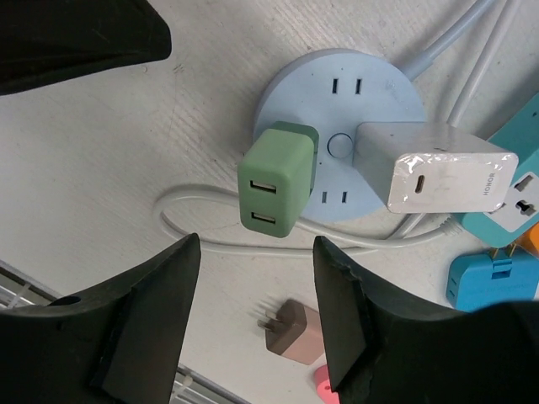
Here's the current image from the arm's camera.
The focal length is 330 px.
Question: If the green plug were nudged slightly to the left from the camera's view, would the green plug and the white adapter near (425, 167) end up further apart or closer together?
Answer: further apart

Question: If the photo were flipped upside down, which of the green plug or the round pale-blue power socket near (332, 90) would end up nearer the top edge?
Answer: the green plug

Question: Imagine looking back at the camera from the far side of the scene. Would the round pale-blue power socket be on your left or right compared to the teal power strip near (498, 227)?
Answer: right

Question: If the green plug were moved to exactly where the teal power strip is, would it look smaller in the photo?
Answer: yes

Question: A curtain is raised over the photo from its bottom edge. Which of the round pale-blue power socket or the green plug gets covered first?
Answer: the green plug

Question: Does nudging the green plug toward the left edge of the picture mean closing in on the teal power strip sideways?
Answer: no

